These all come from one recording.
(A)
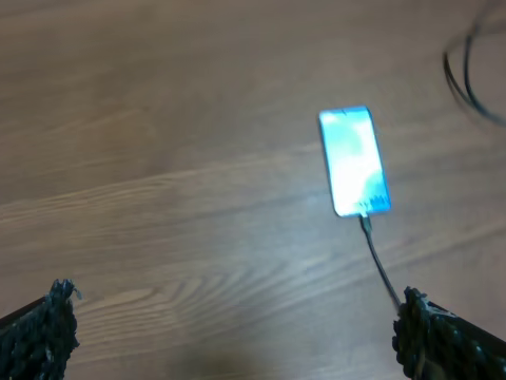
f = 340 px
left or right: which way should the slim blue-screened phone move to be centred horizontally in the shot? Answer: Left
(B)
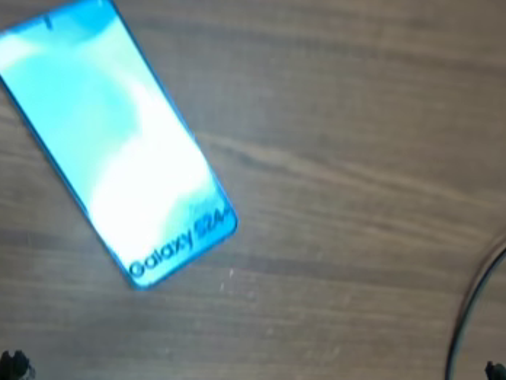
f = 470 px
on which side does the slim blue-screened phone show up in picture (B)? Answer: Left
